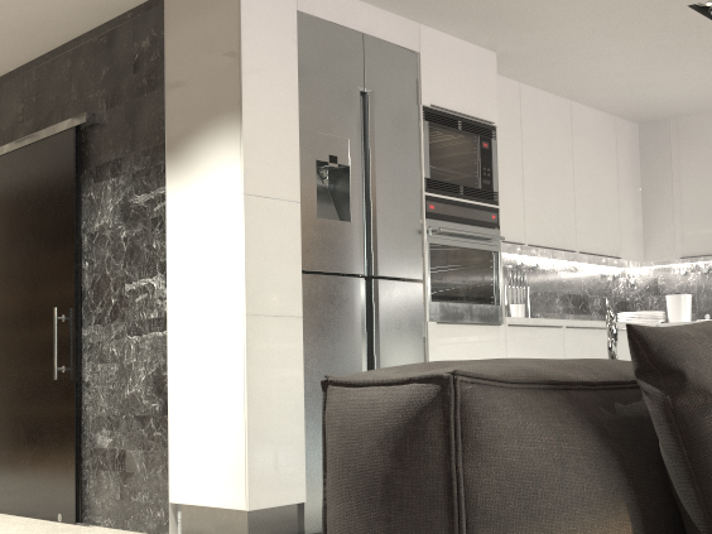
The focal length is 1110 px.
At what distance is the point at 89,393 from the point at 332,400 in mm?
4520

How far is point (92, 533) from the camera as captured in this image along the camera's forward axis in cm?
536

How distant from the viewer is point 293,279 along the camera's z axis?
16.2ft

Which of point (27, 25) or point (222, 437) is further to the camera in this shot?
point (27, 25)

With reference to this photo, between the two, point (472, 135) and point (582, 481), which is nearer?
point (582, 481)

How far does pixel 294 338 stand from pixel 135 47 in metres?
1.69

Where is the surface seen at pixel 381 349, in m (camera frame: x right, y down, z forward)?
(0.13, 0.39, 5.32)

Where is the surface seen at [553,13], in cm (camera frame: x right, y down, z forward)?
(100, -129, 559)

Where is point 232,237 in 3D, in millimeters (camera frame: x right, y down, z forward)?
(-513, -122, 4811)

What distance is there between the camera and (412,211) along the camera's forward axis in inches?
221

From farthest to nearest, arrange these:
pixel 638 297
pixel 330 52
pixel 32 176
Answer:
pixel 638 297
pixel 32 176
pixel 330 52

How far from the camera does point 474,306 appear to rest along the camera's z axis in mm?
5920

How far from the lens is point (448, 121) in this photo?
5898 mm

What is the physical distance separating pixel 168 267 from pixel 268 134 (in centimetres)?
80

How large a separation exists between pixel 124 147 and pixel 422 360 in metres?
1.78

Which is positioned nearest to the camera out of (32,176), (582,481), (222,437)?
(582,481)

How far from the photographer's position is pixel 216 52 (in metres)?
4.98

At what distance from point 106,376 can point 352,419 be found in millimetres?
4413

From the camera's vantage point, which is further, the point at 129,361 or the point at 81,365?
the point at 81,365

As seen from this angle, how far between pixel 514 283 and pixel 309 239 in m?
2.21

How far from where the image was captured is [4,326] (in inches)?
255

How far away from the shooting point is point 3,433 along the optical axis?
21.1 feet

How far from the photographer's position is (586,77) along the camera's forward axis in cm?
679
